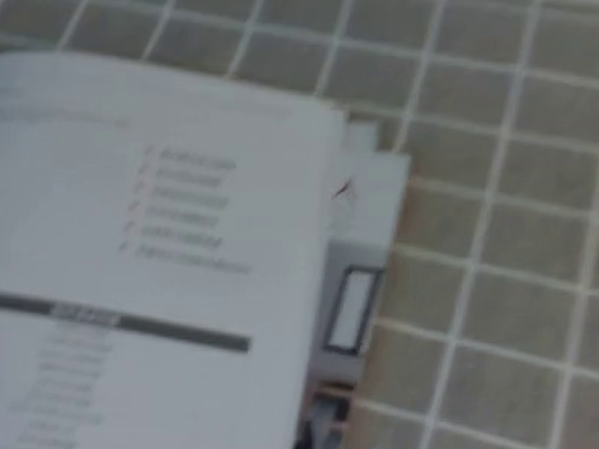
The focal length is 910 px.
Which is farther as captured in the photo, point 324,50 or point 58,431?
point 324,50

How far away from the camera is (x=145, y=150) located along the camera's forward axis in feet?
1.38

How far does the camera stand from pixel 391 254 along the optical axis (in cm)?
41.0

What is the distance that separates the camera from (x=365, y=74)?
0.47 m

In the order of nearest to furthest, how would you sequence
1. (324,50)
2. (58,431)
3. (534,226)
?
(58,431) → (534,226) → (324,50)

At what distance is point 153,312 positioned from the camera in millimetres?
371

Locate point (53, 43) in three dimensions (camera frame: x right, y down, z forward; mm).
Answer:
(-133, -98, 516)

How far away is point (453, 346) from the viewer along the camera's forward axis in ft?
1.25

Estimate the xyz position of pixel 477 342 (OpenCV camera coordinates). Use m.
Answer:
(0.075, 0.050, 0.381)

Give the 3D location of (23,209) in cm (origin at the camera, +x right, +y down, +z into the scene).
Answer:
(-11.7, -0.6, 39.9)

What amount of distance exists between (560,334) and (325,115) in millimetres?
156

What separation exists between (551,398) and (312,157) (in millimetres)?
155

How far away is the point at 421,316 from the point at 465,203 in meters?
0.06

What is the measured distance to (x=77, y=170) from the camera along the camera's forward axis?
1.354 ft

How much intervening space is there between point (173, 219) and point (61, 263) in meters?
0.05

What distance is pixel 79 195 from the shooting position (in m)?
0.40

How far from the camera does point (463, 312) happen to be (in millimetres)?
390

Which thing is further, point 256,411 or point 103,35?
point 103,35

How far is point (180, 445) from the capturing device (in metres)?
0.34

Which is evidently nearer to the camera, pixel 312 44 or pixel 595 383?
pixel 595 383

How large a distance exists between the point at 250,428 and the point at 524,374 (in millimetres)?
114

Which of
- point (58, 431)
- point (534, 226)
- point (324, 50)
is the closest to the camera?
point (58, 431)

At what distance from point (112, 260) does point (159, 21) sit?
0.18 meters
